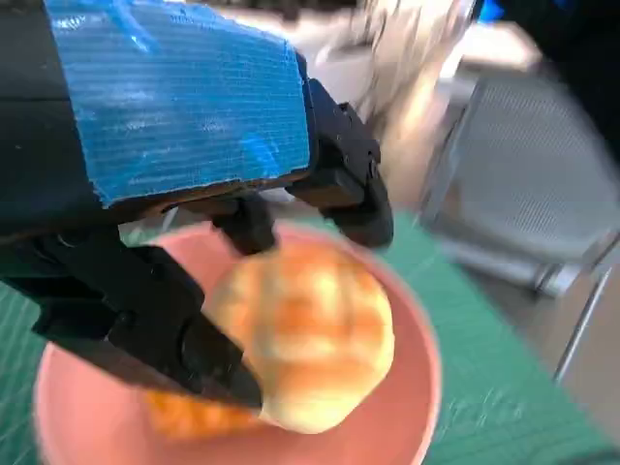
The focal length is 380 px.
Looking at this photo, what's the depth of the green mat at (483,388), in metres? Approx. 0.301 metres
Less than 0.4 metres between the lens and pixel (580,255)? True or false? False
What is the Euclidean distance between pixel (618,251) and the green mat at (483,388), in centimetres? Approx. 91.4 centimetres
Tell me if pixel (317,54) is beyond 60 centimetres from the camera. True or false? True
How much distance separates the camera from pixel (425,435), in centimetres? Approx. 18.1 centimetres
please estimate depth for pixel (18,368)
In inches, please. Approx. 10.8 inches
